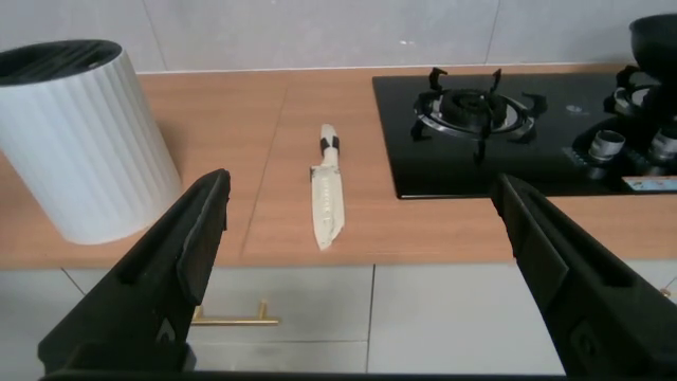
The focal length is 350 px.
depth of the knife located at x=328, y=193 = 0.481m
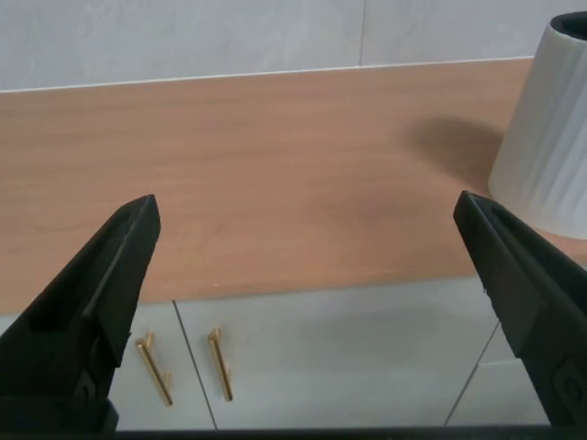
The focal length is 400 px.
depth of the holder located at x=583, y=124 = 0.384m
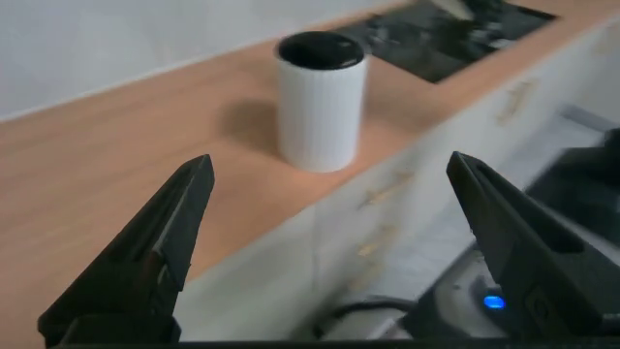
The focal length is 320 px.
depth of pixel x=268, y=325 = 0.856m
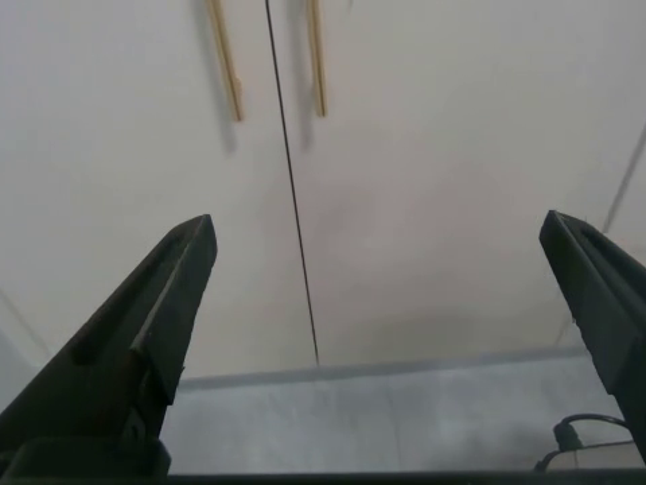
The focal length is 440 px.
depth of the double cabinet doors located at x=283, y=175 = 0.497m
